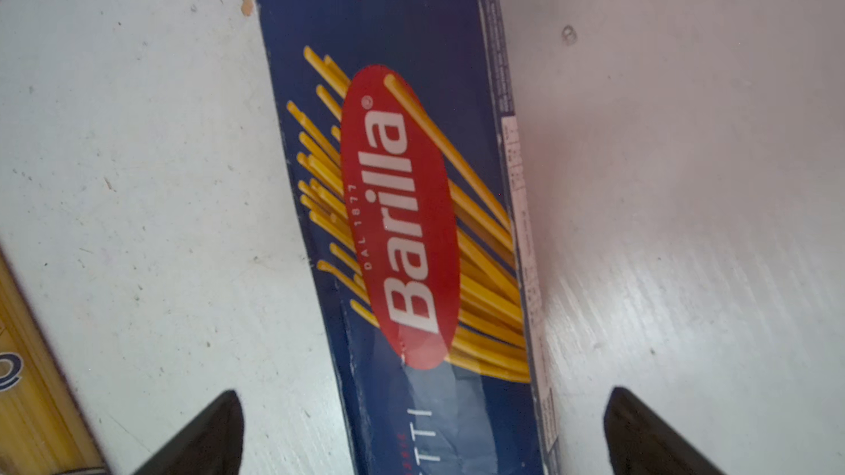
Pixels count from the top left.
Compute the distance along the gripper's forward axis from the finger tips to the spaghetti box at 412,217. roughly 0.034 meters
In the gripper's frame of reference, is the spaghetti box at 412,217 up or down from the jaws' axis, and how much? up: 0.032 meters
